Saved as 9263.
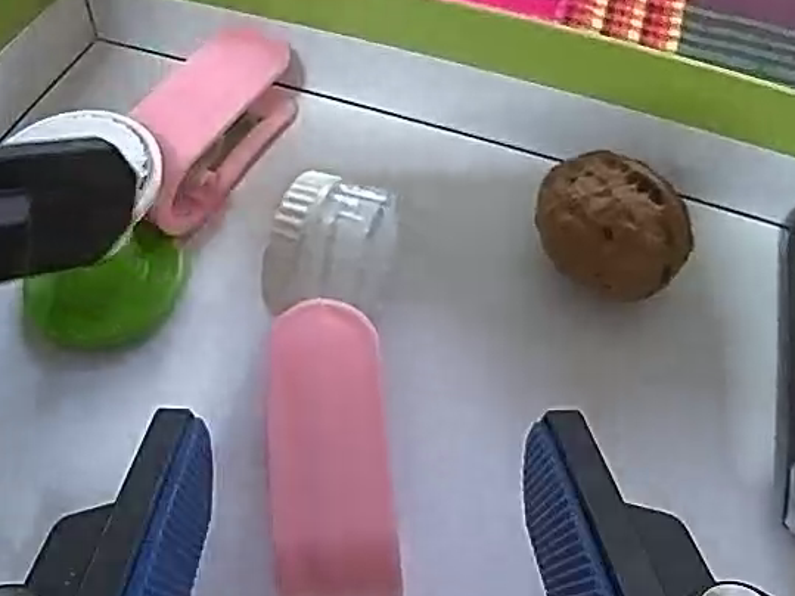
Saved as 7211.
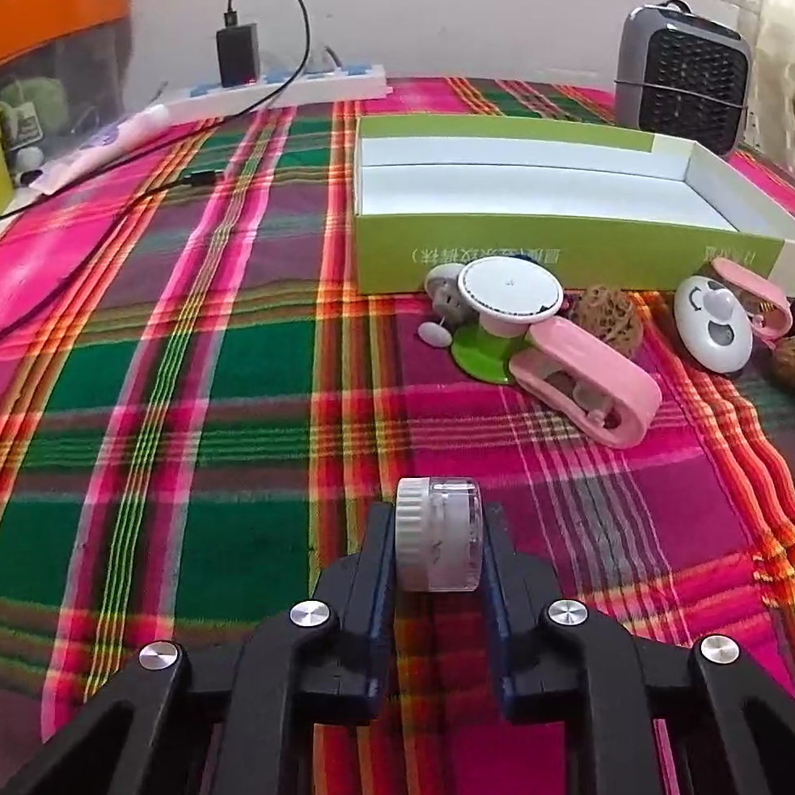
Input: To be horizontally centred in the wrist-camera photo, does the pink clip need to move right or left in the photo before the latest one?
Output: Right
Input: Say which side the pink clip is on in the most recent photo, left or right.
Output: Right
